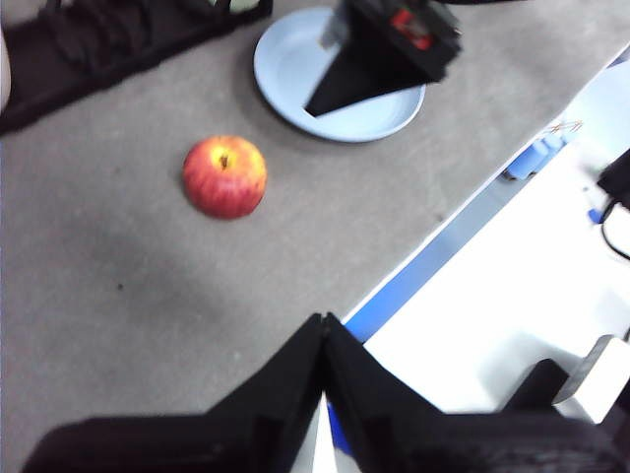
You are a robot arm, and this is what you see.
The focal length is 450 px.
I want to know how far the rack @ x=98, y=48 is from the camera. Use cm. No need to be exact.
47
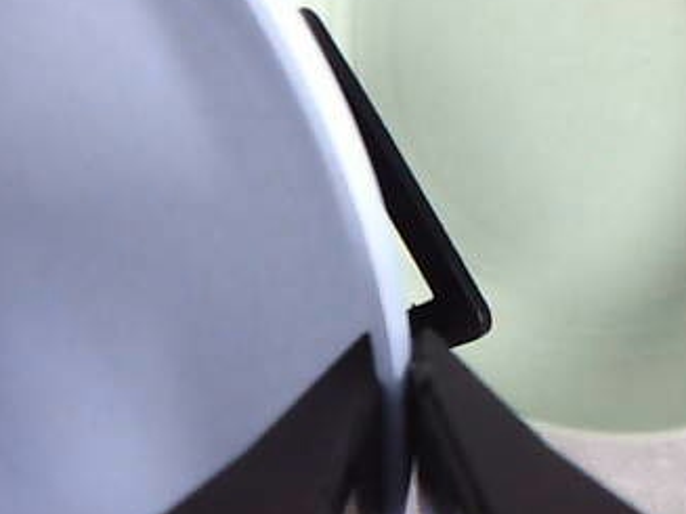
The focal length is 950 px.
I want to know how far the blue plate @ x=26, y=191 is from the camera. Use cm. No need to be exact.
17
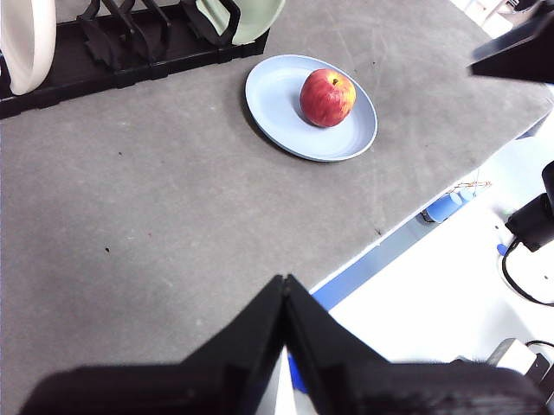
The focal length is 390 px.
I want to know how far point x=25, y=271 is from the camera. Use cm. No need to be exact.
36
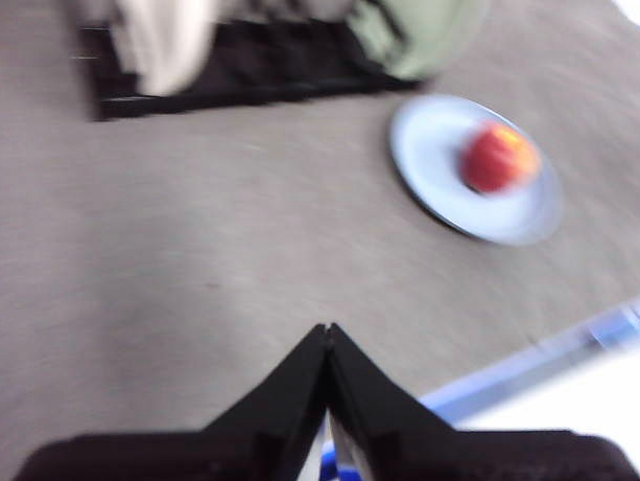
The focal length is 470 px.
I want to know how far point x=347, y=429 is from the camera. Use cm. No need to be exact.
9
